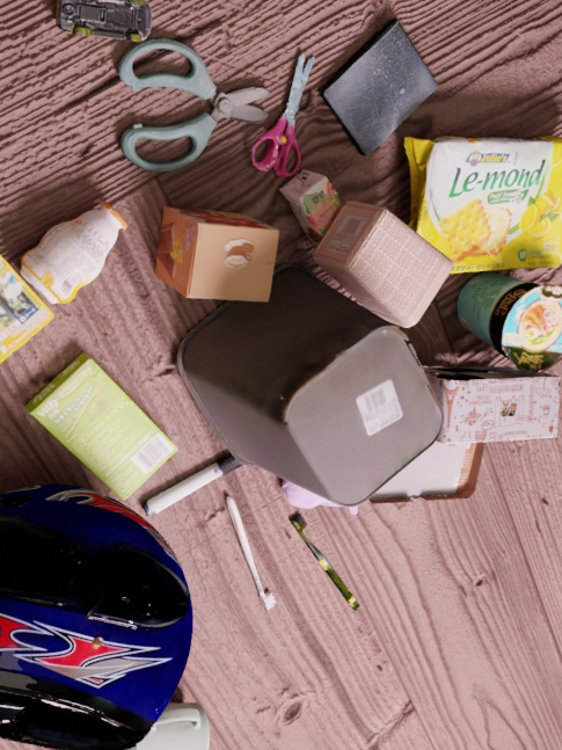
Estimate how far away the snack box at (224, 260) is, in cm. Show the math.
Edges: (157, 250), (276, 262)
Physical size across the line of sight ≈ 12.4 cm
Apparent size = √((276 - 157)² + (262 - 250)²) = 120 px
Focal length ≈ 1060 px
Depth = focal length × physical size / apparent size = 1060 × 12.4 / 120 = 109.5 cm
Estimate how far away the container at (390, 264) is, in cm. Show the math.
Edges: (329, 226), (434, 297)
Physical size across the line of sight ≈ 13.6 cm
Apparent size = √((434 - 329)² + (297 - 226)²) = 127 px
Depth = focal length × physical size / apparent size = 1060 × 13.6 / 127 = 113.5 cm
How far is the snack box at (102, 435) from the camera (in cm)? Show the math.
Edges: (53, 378), (152, 476)
Physical size across the line of sight ≈ 14.9 cm
Apparent size = √((152 - 53)² + (476 - 378)²) = 139 px
Depth = focal length × physical size / apparent size = 1060 × 14.9 / 139 = 113.6 cm
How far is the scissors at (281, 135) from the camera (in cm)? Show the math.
Edges: (303, 53), (284, 177)
Physical size across the line of sight ≈ 13.4 cm
Apparent size = √((303 - 284)² + (177 - 53)²) = 125 px
Depth = focal length × physical size / apparent size = 1060 × 13.4 / 125 = 113.6 cm
